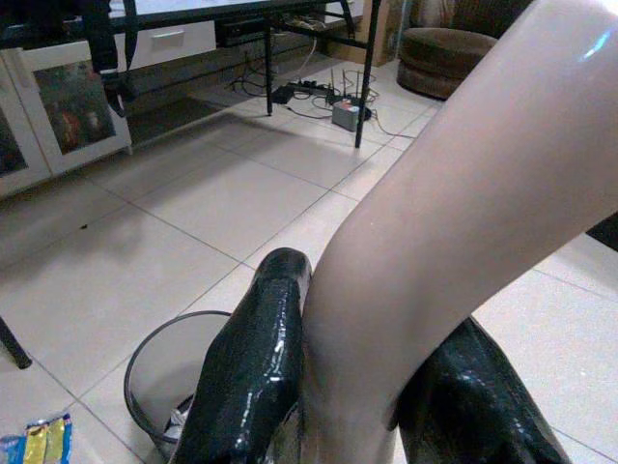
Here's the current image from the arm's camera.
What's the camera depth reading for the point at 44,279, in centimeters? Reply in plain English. I'd estimate 101.6 cm.
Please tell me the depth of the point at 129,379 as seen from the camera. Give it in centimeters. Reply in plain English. About 60.8 cm from the camera.
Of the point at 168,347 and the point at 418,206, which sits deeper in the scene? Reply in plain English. The more distant is the point at 168,347.
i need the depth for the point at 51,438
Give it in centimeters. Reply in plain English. Maybe 73.2 cm.
